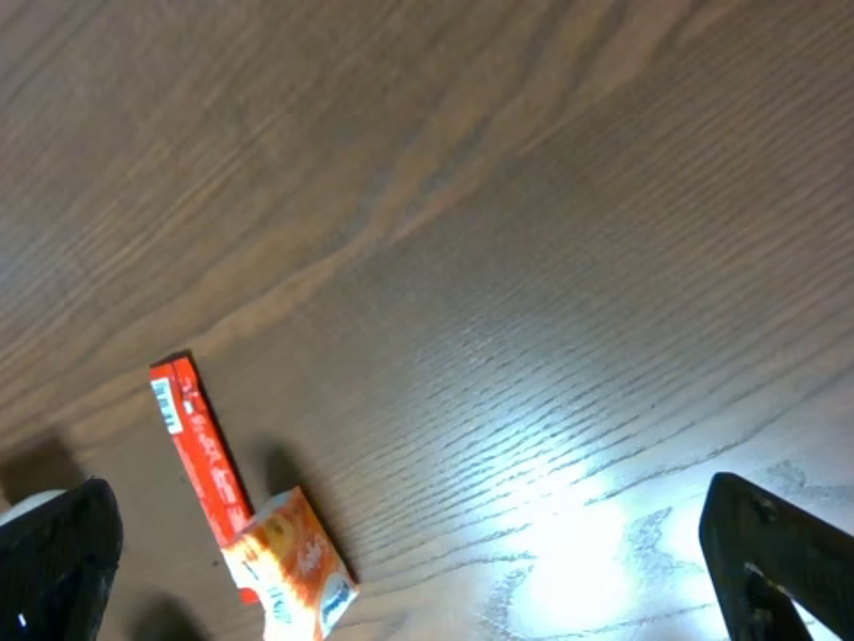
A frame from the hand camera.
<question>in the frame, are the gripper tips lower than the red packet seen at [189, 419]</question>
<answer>yes</answer>
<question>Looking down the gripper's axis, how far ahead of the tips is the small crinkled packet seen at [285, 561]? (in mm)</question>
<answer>145</answer>
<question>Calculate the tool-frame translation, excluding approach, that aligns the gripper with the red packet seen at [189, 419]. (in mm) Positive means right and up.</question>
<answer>[-125, -123]</answer>
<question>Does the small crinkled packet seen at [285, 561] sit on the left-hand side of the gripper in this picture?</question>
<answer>yes</answer>
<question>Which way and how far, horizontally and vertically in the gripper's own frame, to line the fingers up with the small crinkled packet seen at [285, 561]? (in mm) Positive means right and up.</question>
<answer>[-60, -166]</answer>
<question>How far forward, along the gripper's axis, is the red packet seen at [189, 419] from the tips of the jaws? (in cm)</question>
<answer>21.0</answer>
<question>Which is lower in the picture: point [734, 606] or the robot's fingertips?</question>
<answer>point [734, 606]</answer>
